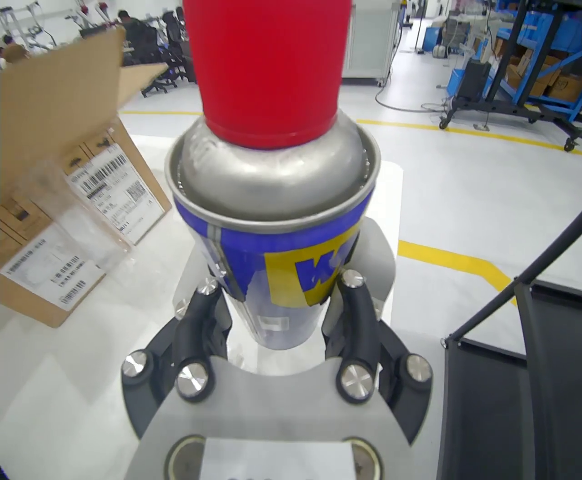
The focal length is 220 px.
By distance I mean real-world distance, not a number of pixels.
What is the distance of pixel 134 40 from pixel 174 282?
15.919 feet

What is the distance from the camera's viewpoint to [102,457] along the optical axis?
0.173 metres

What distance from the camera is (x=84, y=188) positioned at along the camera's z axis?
10.15 inches

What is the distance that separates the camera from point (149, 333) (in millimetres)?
243

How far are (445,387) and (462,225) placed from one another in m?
0.819

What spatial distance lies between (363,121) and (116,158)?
7.531 feet

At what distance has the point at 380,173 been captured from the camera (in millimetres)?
381

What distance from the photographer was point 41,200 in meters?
0.216

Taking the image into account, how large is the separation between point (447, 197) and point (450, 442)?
1.195m

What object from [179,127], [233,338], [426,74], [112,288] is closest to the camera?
[233,338]

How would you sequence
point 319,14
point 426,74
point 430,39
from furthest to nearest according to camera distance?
point 430,39 → point 426,74 → point 319,14

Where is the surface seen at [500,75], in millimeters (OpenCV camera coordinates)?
(1914, -1373, 1616)

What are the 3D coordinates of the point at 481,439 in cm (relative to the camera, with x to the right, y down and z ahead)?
(56.9, 57.6, 52.2)

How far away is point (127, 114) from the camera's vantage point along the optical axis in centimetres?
297.9

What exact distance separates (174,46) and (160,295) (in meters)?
4.749

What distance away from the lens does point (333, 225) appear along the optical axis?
5.7cm

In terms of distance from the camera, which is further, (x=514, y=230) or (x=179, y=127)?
(x=179, y=127)

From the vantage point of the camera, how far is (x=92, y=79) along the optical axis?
0.188 m

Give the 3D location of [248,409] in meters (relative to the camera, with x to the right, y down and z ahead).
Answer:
(-0.008, 0.044, 0.053)

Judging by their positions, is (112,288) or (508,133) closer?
(112,288)

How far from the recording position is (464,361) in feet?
2.186

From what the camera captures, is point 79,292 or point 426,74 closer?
point 79,292

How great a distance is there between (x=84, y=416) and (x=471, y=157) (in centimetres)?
216.8
